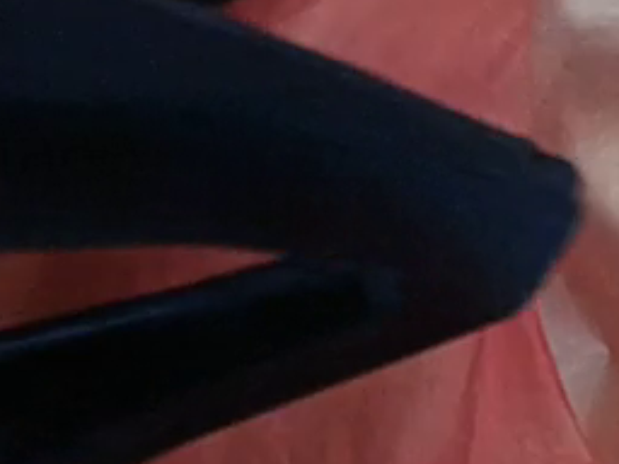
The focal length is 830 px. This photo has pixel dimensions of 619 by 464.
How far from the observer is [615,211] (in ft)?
0.323

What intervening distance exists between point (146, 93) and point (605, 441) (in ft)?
0.278

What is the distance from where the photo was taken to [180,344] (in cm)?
6.9

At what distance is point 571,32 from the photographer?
3.95 inches

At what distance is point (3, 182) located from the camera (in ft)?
0.134

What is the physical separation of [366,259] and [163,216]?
19 millimetres

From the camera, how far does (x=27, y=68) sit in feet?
0.125

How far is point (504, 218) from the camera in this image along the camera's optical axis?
65 millimetres

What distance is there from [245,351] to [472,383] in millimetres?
47

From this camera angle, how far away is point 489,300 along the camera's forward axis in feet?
0.241

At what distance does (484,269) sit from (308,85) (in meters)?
0.028

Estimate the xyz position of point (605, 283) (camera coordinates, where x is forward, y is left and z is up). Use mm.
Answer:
(101, -38, -6)

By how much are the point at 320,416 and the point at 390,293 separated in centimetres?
4.7

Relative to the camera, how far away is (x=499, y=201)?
0.207 feet

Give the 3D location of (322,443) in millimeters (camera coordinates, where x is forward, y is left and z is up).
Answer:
(110, -2, -29)

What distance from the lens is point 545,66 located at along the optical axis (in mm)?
101

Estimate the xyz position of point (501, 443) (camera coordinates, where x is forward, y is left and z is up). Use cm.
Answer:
(10.5, -2.5, -2.8)
